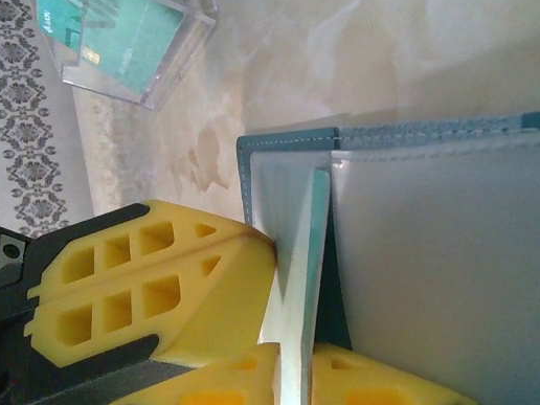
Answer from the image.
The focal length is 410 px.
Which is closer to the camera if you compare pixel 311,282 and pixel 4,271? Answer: Comparing pixel 311,282 with pixel 4,271, the nearer to the camera is pixel 311,282.
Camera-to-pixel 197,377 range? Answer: The camera sees pixel 197,377 at a depth of 7.4 centimeters.
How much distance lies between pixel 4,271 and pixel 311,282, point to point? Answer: Pixel 311,282 lies at a distance from pixel 4,271 of about 9.5 centimeters.
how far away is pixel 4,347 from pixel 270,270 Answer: Pixel 4,347 lies at a distance from pixel 270,270 of about 7.7 centimeters.
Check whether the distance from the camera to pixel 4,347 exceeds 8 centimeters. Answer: Yes.
